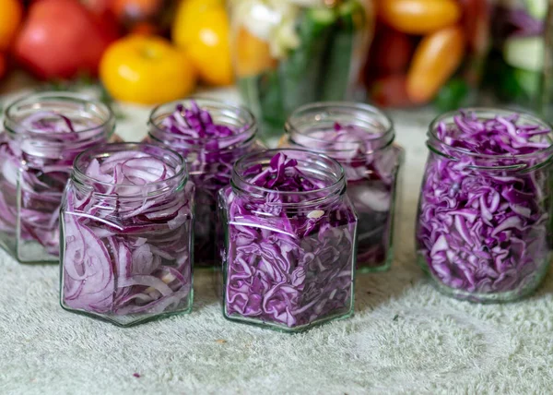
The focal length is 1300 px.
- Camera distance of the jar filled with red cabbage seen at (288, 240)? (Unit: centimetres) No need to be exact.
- 63 cm
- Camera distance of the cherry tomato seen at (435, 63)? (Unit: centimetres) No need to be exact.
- 86 cm
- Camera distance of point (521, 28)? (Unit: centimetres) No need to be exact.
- 89 cm
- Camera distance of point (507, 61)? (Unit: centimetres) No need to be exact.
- 92 cm
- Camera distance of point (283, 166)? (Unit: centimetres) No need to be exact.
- 65 cm
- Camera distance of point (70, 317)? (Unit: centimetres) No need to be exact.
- 66 cm
